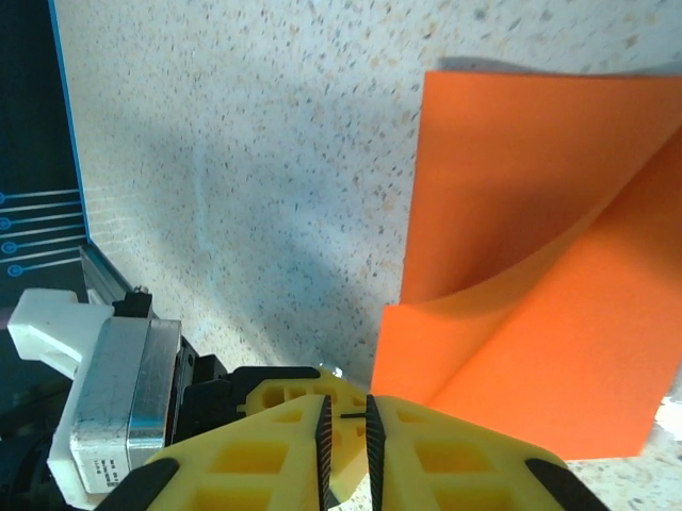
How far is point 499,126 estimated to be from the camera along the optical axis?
133 millimetres

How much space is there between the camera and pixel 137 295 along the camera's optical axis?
0.452ft

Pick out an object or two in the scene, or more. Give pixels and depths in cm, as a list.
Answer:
- curled paper [533, 351]: 13.8 cm

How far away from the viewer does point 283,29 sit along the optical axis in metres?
0.20

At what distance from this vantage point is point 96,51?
400 mm

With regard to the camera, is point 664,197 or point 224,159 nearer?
point 664,197

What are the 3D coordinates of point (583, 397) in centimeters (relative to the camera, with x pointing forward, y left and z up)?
(13.1, -7.6, -4.4)

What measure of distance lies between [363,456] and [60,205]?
0.62 m

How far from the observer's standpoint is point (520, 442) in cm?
6.6

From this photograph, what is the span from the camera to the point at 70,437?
108 mm

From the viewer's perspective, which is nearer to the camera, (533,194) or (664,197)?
(664,197)

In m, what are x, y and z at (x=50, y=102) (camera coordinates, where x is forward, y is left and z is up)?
(0.551, 0.390, 0.210)

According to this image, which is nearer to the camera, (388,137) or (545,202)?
(545,202)

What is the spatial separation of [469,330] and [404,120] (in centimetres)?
8.3

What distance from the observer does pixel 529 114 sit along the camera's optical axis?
125 millimetres

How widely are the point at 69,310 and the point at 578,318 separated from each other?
0.530 feet

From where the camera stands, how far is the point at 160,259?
391mm

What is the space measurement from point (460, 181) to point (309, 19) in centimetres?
10.4
